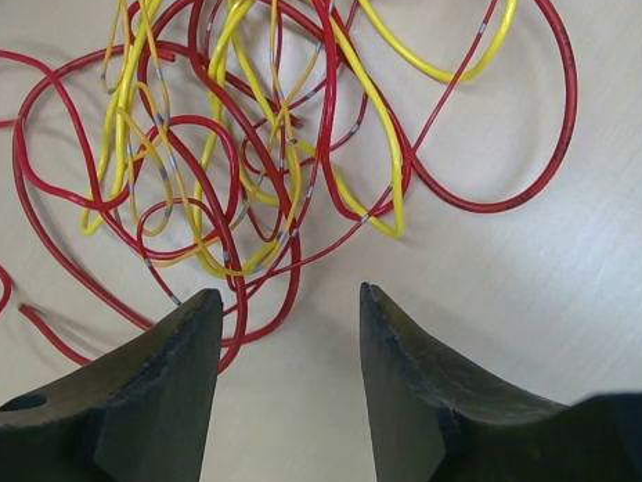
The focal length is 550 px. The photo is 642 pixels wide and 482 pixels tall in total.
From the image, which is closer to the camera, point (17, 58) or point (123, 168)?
point (123, 168)

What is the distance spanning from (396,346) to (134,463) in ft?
0.155

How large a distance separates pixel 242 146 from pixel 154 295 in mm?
69

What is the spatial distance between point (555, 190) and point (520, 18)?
0.058 m

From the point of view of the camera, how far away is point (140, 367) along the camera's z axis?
89 mm

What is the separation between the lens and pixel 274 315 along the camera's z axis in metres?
0.204

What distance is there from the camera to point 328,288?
0.657 feet

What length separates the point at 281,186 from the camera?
181mm

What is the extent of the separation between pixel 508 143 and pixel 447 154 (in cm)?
2.0

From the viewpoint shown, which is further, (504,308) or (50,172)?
(50,172)

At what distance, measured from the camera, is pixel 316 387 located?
0.205m

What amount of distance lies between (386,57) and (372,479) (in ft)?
0.503

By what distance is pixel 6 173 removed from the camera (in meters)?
0.218

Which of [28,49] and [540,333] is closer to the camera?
[540,333]

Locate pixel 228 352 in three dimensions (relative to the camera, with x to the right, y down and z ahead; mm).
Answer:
(-34, 41, 204)

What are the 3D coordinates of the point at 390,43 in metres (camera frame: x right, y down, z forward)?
(0.023, -0.066, 0.182)

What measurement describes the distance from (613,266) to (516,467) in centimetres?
15.8

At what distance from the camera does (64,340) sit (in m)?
0.221

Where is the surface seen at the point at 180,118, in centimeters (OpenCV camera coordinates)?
(-4.7, -4.1, 17.9)

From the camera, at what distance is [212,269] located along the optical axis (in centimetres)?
19.1

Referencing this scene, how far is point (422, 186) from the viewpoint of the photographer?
191 millimetres
